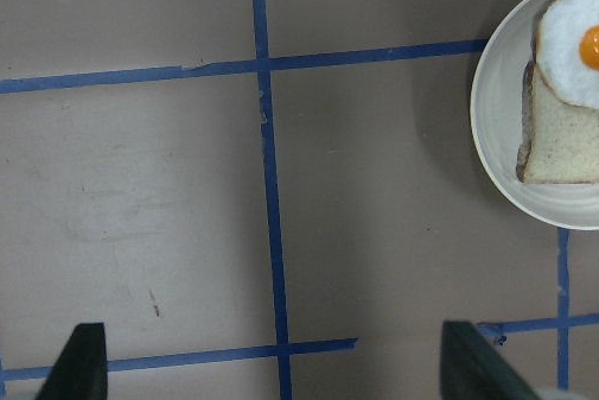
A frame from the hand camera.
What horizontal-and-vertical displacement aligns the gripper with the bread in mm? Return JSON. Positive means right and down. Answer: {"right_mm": 249, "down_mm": -19}
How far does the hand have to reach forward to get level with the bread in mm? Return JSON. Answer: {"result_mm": 277}
